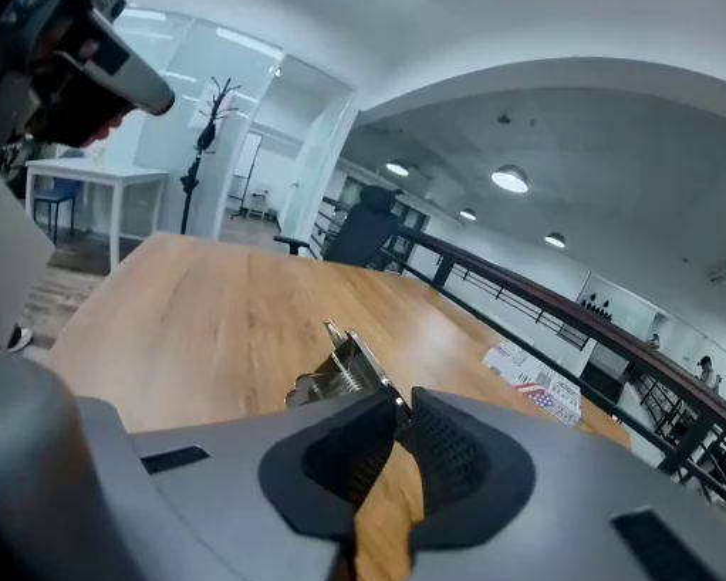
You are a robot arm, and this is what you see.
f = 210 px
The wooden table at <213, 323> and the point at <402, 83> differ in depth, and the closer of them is the wooden table at <213, 323>.
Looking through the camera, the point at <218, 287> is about 39.9 cm away.
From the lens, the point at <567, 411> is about 29.3 cm away.
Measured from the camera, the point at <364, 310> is 53.3 cm away.
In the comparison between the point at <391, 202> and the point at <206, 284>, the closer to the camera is the point at <206, 284>.
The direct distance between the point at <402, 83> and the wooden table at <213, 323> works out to 268.4 cm.
